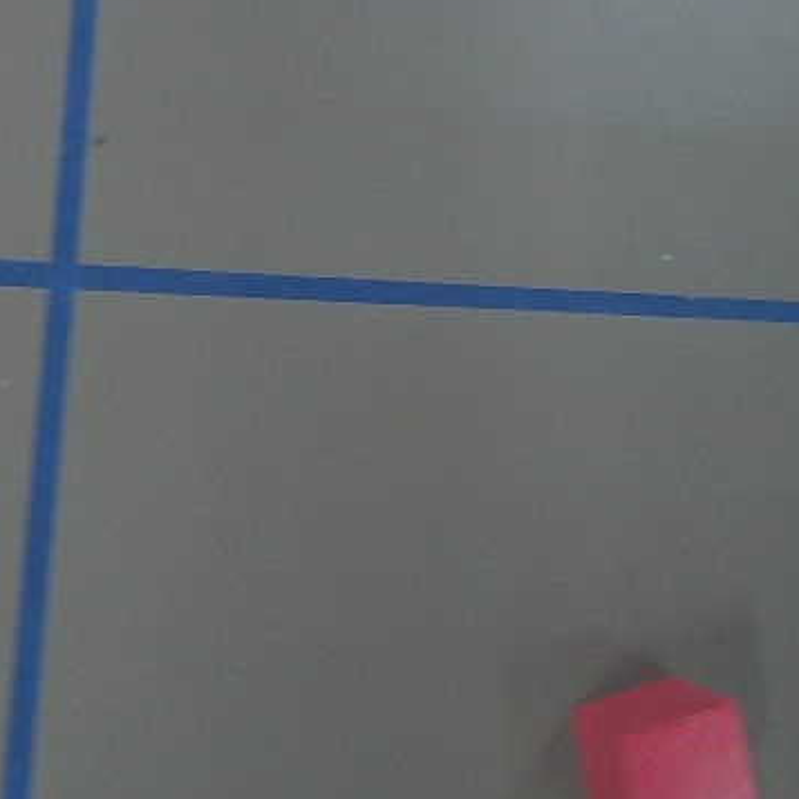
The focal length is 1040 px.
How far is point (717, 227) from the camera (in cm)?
47.4
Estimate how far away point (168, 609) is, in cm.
39.6
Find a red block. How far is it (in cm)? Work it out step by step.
Pixel: (665, 757)
Endpoints: (586, 782), (747, 753)
Size in the image = √((747 − 586)² + (782 − 753)²) = 164 px
Real size ≈ 6.4 cm
Distance from the camera = focal length × real size / size in the image = 1040 × 6.4 / 164 = 40.6 cm
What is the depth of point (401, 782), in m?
0.408
